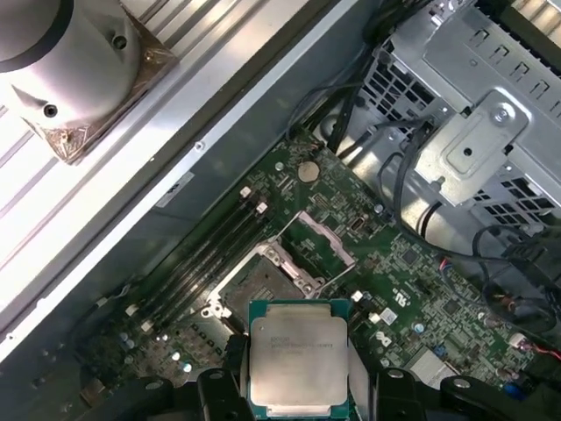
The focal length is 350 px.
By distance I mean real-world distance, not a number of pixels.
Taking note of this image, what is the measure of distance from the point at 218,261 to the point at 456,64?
25.0 cm

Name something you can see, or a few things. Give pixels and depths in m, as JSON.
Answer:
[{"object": "cpu cover", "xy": [331, 234], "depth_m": 0.323}]

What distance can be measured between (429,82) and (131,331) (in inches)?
12.95

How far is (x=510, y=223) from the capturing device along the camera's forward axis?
311 mm

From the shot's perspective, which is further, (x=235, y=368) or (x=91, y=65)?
(x=91, y=65)

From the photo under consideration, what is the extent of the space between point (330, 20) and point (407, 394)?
0.176m

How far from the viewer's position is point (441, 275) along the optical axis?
0.319 metres

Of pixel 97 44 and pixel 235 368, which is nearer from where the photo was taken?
pixel 235 368

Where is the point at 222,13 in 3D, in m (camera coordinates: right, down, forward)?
(-0.060, -0.214, 0.368)

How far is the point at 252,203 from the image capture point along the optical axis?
309 mm

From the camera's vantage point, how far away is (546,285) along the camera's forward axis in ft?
0.834

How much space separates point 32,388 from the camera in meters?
0.231

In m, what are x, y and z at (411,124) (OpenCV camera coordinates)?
(0.116, -0.078, 0.301)

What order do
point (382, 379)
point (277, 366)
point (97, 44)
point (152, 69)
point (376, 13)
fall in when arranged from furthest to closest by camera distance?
point (152, 69) > point (97, 44) > point (376, 13) > point (277, 366) > point (382, 379)

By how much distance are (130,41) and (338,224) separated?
269 mm

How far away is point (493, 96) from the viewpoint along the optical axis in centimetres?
24.6

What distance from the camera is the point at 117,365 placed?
0.321 metres

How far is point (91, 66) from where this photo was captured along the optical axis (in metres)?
0.301
